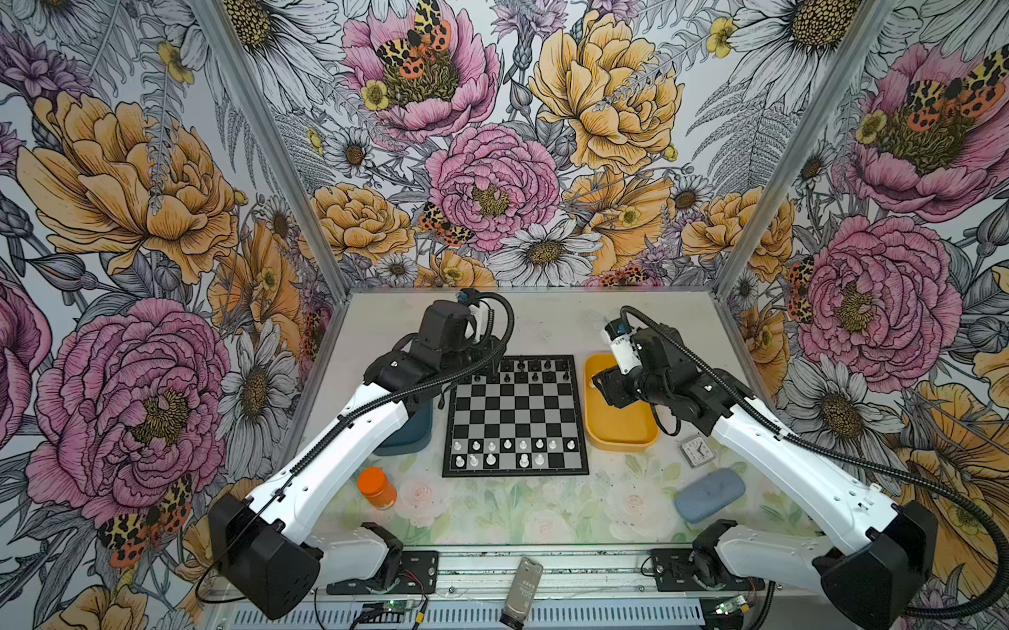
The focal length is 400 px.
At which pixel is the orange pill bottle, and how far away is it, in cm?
(378, 491), 76.2 cm
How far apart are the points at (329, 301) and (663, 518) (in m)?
1.062
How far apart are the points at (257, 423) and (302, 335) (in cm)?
26.6
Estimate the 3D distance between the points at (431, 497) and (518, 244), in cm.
69.7
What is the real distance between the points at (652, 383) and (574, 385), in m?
0.381
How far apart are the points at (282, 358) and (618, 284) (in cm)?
97.1
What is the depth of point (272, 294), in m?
0.927
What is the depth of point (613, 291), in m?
1.279
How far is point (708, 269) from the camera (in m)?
1.233
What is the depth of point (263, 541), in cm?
38.3
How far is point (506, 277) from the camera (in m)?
1.251
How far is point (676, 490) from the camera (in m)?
0.853
